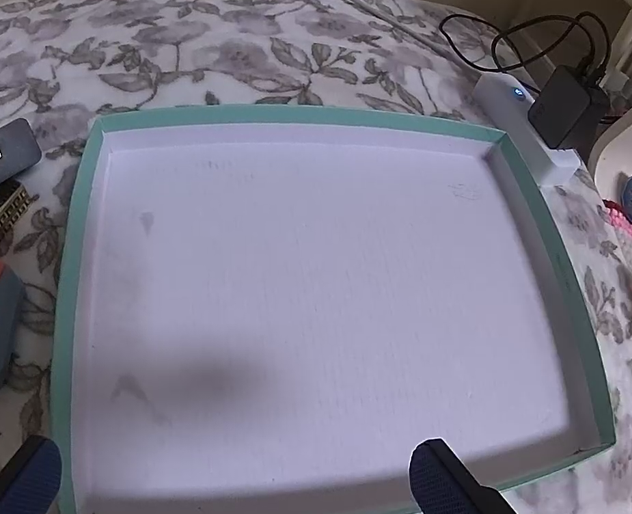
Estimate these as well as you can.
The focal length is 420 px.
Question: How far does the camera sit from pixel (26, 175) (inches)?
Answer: 8.8 inches or so.

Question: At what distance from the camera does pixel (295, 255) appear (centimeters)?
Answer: It's roughly 22.6 centimeters from the lens.

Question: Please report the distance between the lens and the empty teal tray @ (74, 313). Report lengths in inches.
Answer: 6.6 inches, roughly.

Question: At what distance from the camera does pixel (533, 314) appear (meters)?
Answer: Around 0.242 meters.

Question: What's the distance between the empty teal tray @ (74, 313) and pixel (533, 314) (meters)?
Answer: Close to 0.261 meters.

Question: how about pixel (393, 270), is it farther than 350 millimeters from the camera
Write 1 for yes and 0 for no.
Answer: 0

